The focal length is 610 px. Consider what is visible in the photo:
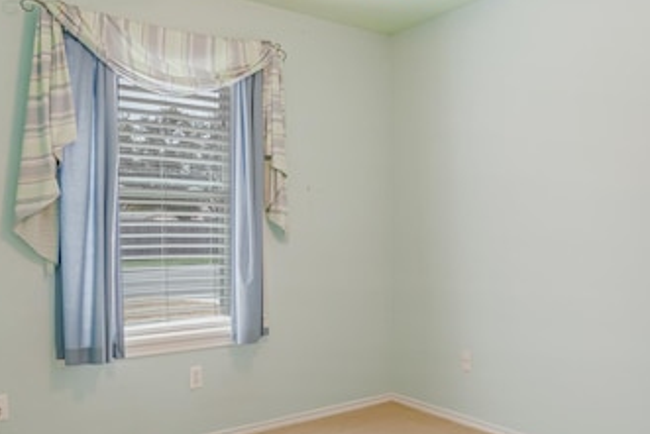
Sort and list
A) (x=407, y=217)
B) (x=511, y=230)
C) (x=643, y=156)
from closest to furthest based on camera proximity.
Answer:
(x=643, y=156) < (x=511, y=230) < (x=407, y=217)

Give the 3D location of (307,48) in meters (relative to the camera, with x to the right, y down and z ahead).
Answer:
(-0.11, -1.06, 3.82)

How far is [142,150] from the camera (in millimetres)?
3255

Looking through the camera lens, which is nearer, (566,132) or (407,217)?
(566,132)

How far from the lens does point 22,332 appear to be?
2852 millimetres

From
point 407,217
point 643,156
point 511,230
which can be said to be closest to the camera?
point 643,156

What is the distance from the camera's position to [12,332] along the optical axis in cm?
283

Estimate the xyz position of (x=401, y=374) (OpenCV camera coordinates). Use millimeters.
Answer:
(522, 1060, 4103)

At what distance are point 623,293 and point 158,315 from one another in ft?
7.74

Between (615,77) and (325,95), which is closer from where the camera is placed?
(615,77)

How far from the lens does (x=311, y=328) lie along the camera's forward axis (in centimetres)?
381

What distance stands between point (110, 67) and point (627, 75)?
98.3 inches

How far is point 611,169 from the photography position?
9.48 feet

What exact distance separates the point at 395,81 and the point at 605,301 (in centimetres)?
205

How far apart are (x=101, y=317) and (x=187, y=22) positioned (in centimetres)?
163

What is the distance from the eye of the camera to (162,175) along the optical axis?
332cm

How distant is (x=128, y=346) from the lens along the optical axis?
3.15m

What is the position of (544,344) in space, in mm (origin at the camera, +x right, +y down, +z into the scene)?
(1169, 676, 3189)

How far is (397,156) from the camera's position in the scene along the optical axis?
164 inches

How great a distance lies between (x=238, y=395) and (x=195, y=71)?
1.83 metres

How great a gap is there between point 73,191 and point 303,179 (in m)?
1.38

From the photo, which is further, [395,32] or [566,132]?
[395,32]

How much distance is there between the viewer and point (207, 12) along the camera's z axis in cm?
344
